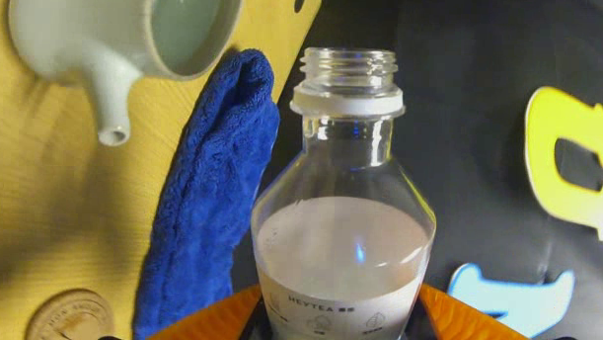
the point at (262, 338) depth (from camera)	4.2 inches
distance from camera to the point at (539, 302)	14.7 inches
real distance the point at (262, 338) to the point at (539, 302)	20.6 inches
